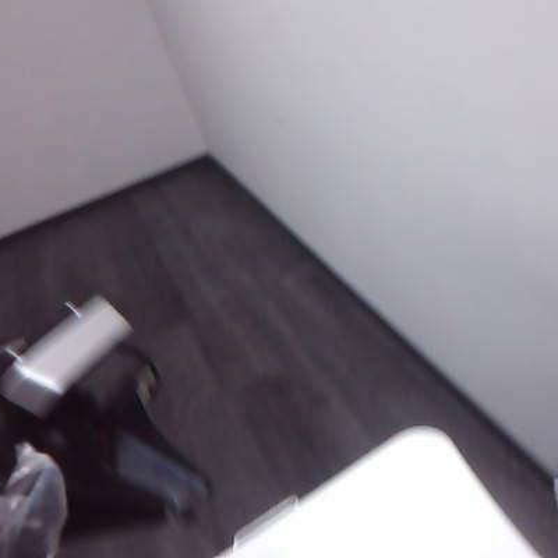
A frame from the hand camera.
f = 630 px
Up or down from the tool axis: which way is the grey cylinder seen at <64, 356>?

down

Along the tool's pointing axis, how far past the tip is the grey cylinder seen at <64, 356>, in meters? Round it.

0.18 meters

